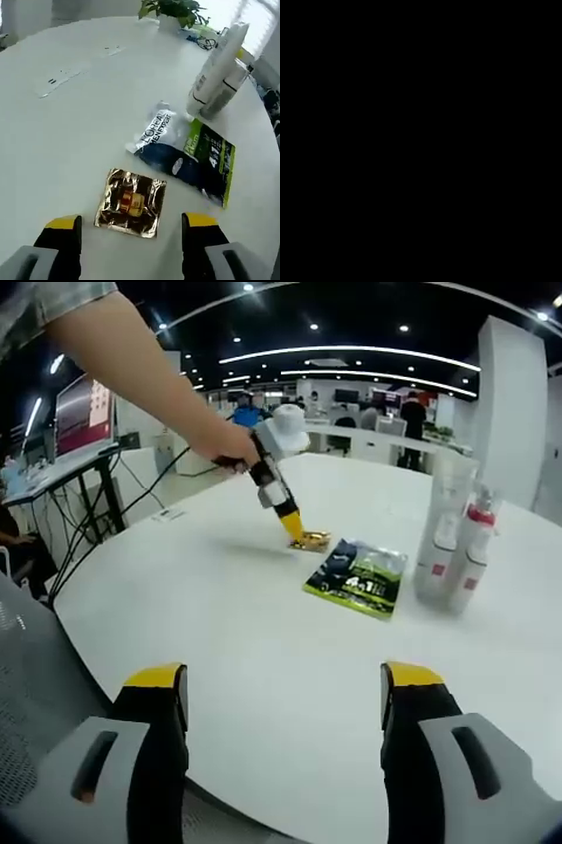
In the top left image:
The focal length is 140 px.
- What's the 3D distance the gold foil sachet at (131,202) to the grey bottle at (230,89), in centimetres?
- Just about 20.5cm.
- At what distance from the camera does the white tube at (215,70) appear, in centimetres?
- Approximately 15.4cm.
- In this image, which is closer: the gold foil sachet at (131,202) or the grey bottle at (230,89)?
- The gold foil sachet is closer.
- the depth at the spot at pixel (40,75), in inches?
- It's about 8.9in away.
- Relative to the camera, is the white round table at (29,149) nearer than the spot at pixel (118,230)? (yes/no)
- No.
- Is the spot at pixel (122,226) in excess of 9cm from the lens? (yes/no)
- Yes.
